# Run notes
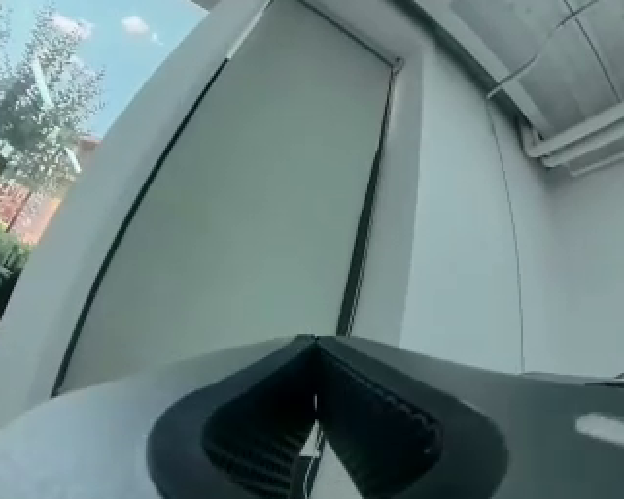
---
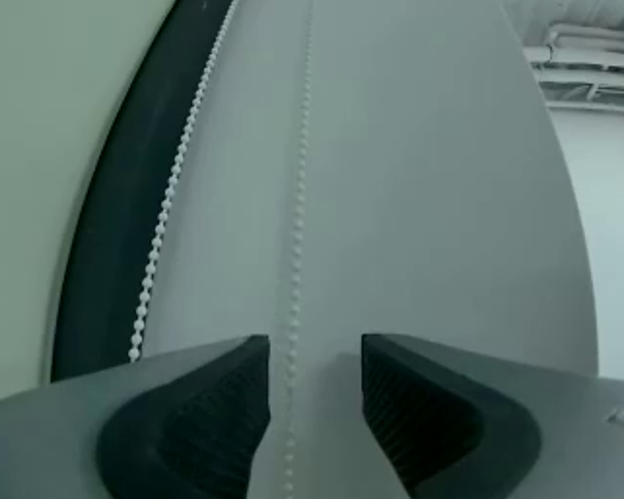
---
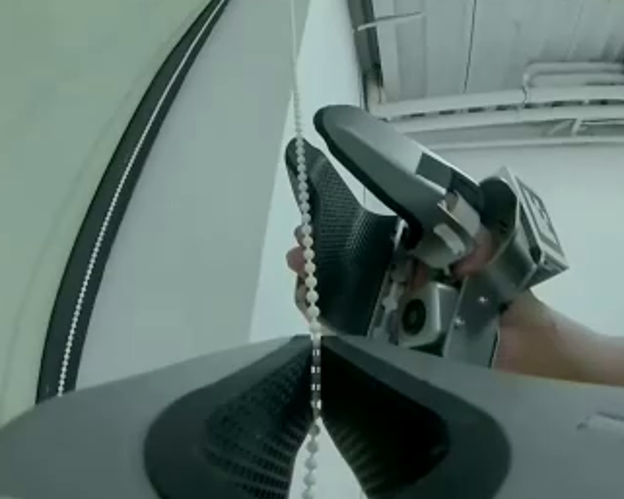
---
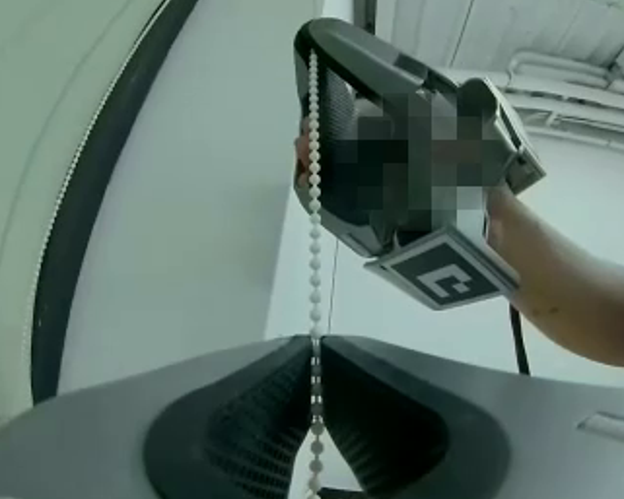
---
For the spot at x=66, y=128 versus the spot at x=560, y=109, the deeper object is the spot at x=560, y=109.
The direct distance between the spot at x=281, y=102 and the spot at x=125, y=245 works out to 0.232m.
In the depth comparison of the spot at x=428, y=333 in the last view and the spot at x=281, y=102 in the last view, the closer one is the spot at x=281, y=102 in the last view.
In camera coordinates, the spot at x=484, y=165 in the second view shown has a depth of 0.122m.
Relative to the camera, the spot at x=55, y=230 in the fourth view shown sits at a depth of 0.261m.
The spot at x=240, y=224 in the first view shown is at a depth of 0.836m.
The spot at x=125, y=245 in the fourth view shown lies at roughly 0.285m from the camera.
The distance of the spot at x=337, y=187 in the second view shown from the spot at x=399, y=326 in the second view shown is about 0.067m.
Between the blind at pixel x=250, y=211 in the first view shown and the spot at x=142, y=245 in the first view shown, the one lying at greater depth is the blind at pixel x=250, y=211 in the first view shown.
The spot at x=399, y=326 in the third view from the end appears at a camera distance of 0.121m.
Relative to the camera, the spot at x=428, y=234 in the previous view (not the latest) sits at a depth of 0.151m.
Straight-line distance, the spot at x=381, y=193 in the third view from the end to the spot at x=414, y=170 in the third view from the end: 0.019m.
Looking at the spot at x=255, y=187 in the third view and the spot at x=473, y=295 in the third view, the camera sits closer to the spot at x=473, y=295 in the third view.
